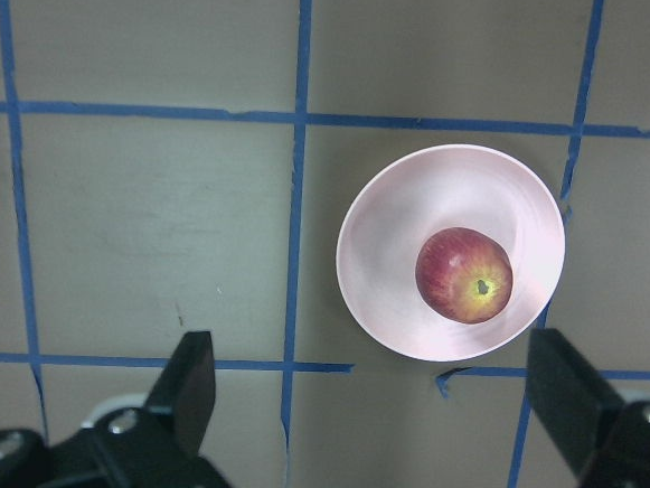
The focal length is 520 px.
**Relative to where the hand is now, is the bowl at 472,186 left or right?**
right

**Gripper needs to go left or right to reach the apple at 464,278?**
right

**Homework: in the wrist camera image, how far above or below the gripper axis is the bowl at 472,186? [metres]**
up: 0.004 metres

**What is the projected distance from the fingertips to the bowl at 472,186 along the approach direction? [metres]**
around 0.305 metres

